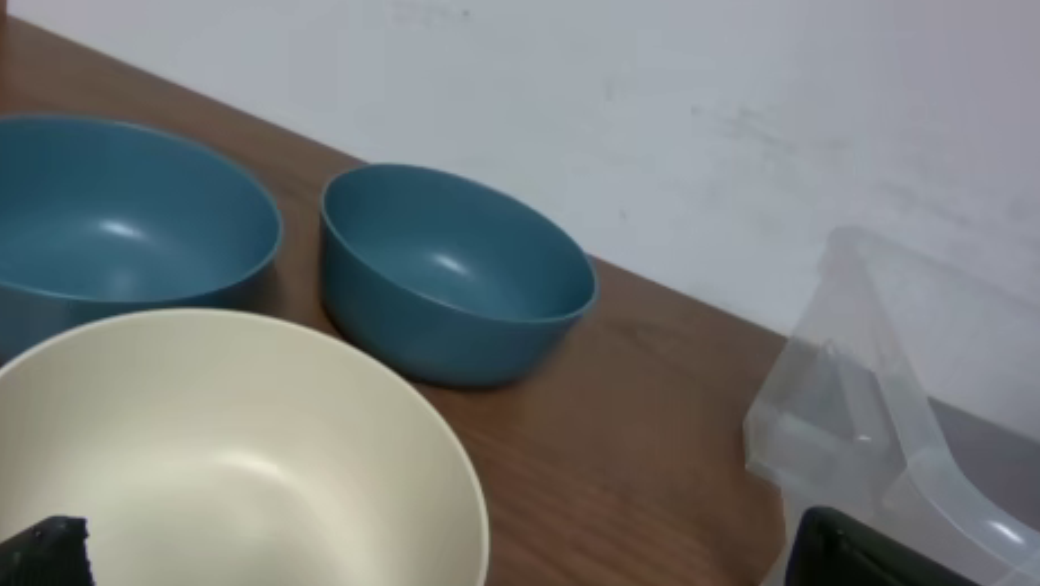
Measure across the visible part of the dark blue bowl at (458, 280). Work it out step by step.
True size ≈ 15.7 cm
Edges: (323, 218), (561, 337)
Apparent size = √((561 - 323)² + (337 - 218)²) = 266 px
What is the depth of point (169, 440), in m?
0.294
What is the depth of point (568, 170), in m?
0.603
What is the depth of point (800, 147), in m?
0.548
